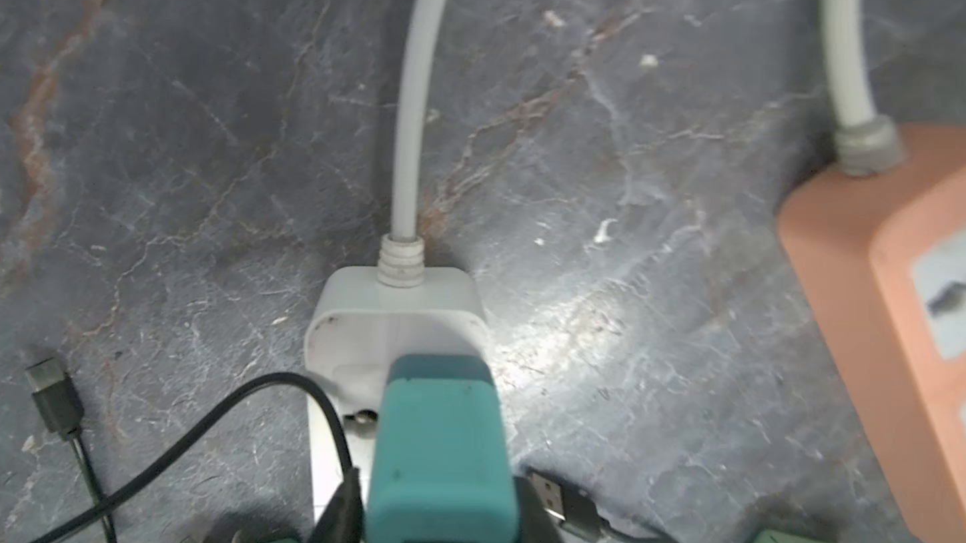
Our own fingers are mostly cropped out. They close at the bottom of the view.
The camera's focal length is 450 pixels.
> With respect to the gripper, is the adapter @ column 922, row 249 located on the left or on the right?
right
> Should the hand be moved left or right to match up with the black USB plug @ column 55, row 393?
left
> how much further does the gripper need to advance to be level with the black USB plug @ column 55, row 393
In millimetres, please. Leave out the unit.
49
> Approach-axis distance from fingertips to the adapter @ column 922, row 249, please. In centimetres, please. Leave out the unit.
4
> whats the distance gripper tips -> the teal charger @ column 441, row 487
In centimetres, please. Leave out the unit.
3
